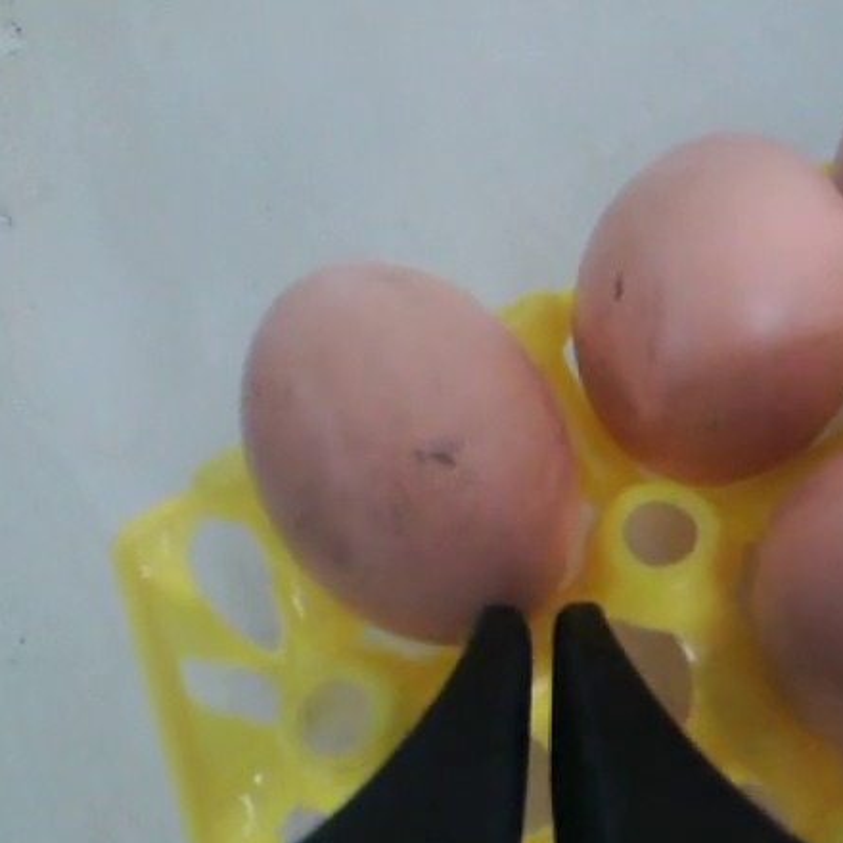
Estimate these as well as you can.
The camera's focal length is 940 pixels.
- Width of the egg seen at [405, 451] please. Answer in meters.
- roughly 0.040 meters
